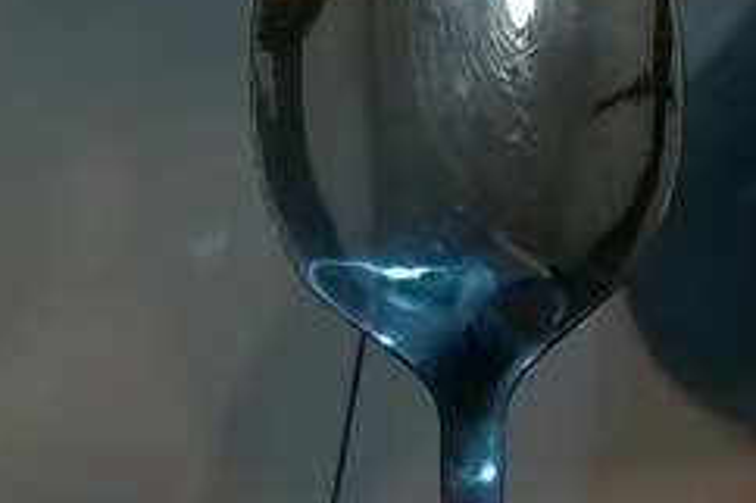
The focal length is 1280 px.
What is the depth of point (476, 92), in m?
0.113
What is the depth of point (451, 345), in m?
0.117
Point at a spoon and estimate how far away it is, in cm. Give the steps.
Position in the image: (470, 4)
Edge pixels: (257, 160), (676, 160)
Size in pixels = 676 - 257 = 419 px
True size: about 4.0 cm
Depth = focal length * true size / size in pixels = 1280 * 4.0 / 419 = 12.2 cm
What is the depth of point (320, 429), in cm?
66.6
